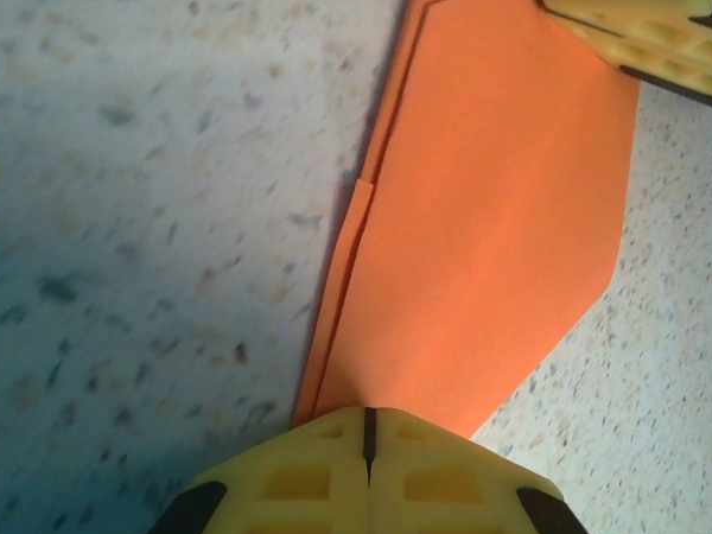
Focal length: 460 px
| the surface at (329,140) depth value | 8.7 cm. |
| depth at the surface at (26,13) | 6.1 cm. |
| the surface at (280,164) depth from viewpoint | 8.2 cm. |
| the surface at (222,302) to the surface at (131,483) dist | 3.2 cm. |
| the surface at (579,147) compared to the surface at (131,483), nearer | The surface at (131,483). |
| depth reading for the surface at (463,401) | 11.3 cm. |
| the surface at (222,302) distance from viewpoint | 7.8 cm. |
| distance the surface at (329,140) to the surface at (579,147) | 8.3 cm. |
